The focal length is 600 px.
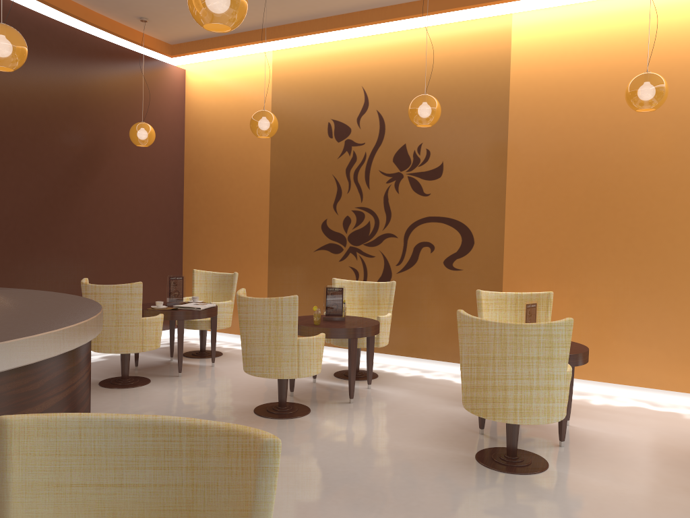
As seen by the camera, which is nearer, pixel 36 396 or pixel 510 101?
pixel 36 396

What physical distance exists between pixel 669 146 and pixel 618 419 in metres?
2.59

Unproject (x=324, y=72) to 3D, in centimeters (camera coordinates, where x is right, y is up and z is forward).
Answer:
(-26, 231, 742)

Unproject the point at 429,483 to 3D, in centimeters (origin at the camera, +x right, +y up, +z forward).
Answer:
(51, -136, 363)

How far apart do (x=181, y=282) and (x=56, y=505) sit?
5169mm

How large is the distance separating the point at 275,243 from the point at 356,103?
6.76ft

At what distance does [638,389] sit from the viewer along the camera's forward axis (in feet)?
19.3

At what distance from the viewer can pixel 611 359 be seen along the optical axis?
590 cm

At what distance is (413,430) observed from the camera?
4613 millimetres

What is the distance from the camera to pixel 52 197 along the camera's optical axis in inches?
263

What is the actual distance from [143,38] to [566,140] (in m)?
4.97

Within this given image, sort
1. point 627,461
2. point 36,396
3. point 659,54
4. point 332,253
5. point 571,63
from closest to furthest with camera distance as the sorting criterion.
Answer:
point 36,396, point 627,461, point 659,54, point 571,63, point 332,253

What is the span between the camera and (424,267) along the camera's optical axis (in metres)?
6.84

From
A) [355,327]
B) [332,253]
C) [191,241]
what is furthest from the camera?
[191,241]

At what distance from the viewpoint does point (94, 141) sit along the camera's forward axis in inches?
284

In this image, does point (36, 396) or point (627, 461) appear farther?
point (627, 461)

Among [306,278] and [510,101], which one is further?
[306,278]

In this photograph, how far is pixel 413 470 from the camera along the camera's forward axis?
382 centimetres

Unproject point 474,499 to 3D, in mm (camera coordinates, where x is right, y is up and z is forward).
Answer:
(742, -1374, 3418)

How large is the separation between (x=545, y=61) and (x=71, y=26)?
527cm

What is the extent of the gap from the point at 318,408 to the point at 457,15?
4.34 m

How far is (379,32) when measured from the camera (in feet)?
23.0

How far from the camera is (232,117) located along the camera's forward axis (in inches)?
320
